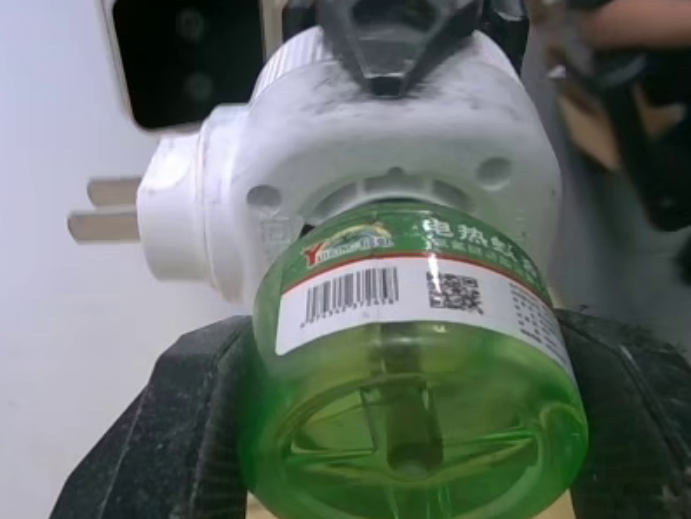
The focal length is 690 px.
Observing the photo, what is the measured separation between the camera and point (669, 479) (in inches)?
2.45

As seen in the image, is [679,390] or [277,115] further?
[277,115]

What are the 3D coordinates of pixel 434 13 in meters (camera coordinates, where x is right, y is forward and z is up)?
(0.014, 0.113, 0.040)

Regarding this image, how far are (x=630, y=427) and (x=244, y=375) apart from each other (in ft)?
0.144

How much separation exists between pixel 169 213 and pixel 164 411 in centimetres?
5.1

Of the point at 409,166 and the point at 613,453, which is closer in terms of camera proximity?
the point at 613,453

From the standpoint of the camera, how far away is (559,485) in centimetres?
8.3

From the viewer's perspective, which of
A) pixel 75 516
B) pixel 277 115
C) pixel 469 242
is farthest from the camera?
pixel 277 115

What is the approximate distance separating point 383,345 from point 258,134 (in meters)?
0.048

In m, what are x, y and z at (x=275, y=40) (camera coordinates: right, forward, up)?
(-0.020, 0.201, 0.063)

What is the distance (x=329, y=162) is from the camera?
10.3 cm

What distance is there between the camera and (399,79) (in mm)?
102

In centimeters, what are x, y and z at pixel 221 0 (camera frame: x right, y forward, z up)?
(-3.3, 18.8, 7.0)

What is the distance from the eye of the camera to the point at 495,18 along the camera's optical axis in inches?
5.96

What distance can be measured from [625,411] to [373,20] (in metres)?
0.074

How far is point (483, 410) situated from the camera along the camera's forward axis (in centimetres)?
7.6

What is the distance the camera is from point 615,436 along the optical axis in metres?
0.073

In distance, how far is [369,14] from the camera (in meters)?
0.115

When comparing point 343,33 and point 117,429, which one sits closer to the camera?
point 117,429

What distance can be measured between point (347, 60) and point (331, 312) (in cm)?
4.9

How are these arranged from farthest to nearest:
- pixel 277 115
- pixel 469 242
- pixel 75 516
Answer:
pixel 277 115, pixel 469 242, pixel 75 516

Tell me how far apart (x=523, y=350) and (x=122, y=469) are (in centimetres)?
4.2

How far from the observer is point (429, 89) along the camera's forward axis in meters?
0.105
